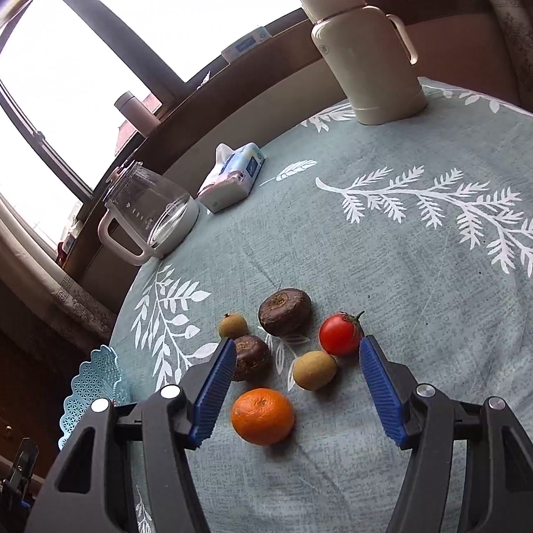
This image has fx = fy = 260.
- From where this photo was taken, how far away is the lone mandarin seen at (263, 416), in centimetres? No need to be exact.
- 14 cm
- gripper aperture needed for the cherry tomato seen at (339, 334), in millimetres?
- 28 mm
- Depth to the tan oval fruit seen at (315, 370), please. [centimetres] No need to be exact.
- 15 cm
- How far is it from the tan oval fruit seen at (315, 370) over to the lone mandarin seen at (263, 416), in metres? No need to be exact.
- 0.04 m
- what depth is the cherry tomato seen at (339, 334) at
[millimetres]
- 154 mm
